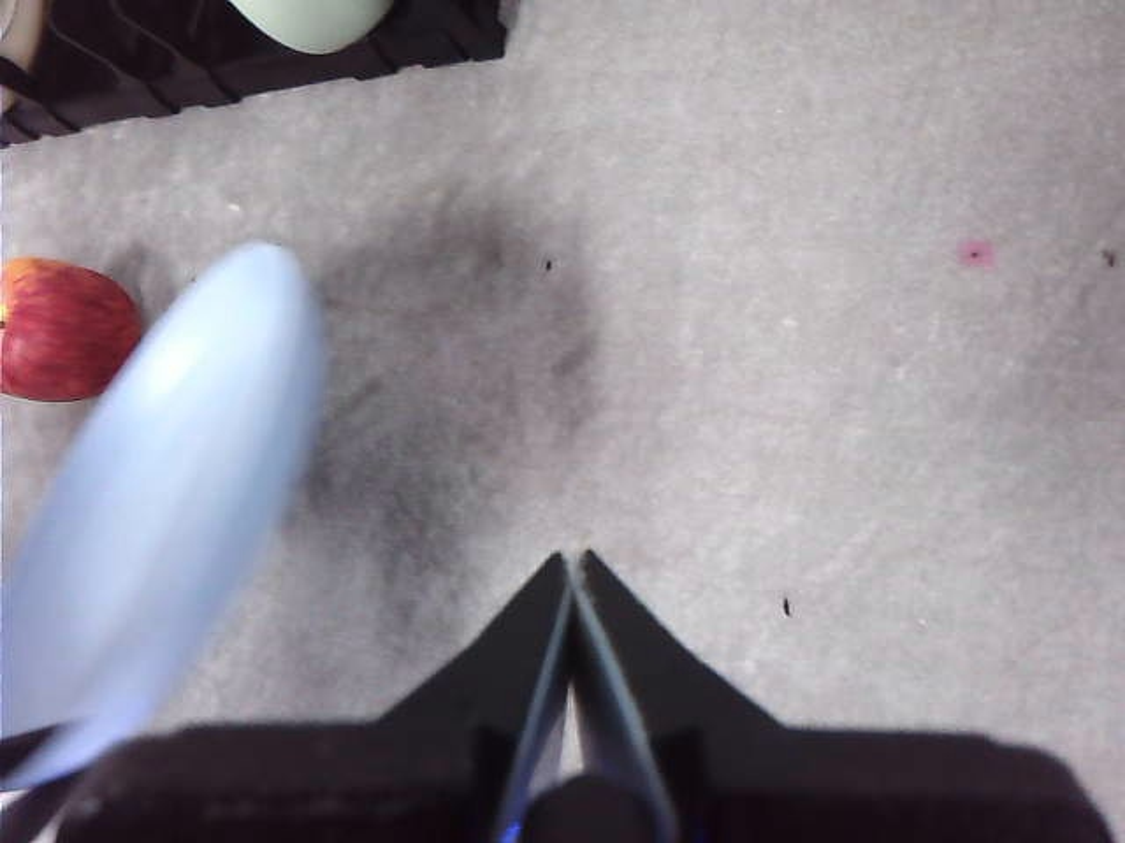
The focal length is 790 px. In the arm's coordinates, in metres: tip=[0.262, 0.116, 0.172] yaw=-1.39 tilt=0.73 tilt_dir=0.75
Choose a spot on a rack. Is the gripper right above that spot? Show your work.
Rack: pixel (178, 60)
Going straight down, the gripper lands at: (772, 588)
Gap right in the picture: about -0.283 m
Gap up in the picture: about 0.263 m
Picture right, in the arm's axes = (cos(yaw), sin(yaw)) = (cos(-1.39), sin(-1.39)) = (0.180, -0.984)
Picture up, in the arm's axes = (-sin(yaw), cos(yaw)) = (0.984, 0.180)
Move = gap right * picture right + gap up * picture up = -0.283 * (0.180, -0.984) + 0.263 * (0.984, 0.180) = (0.208, 0.326) m
New position = tip + move = (0.262, 0.116) + (0.208, 0.326) = (0.470, 0.442) m
Distance to move = sqrt(0.208^2 + 0.326^2) = 0.387 m
Lined up (within 0.02 m)? 0.387 >= 0.02, so no
